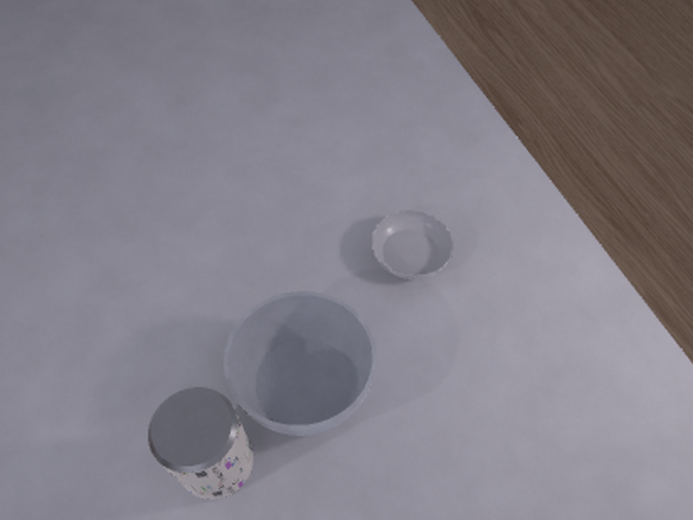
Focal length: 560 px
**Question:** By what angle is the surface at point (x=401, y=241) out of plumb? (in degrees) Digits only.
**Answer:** 89

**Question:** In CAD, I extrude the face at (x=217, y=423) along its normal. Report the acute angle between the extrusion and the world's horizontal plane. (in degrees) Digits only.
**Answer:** 90

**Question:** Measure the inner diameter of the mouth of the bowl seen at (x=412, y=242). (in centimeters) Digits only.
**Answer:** 9.6

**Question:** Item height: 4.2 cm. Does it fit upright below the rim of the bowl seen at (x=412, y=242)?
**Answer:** no

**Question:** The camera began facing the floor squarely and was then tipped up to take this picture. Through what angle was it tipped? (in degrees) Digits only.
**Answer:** 35

